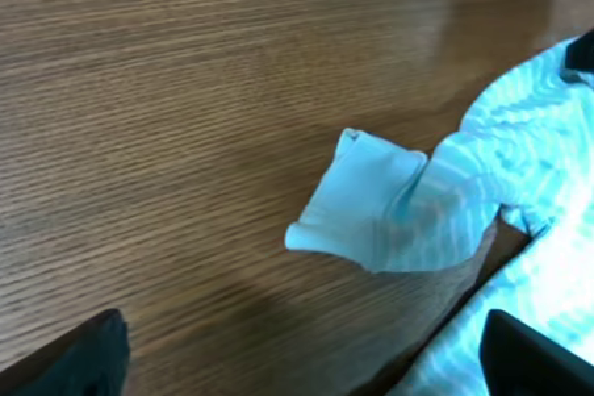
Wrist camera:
### Would a 18 cm advance of the TCP along its approach vector fall short of the striped fabric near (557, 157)? Format: JSON
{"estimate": false}

### Would you say the striped fabric is left or right of the gripper? Format: JSON
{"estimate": "right"}

